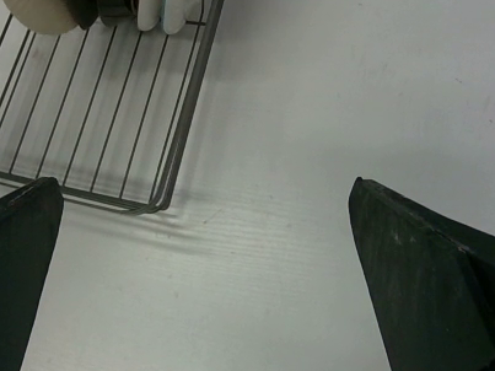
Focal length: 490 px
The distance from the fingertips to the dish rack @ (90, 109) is 373 millimetres.
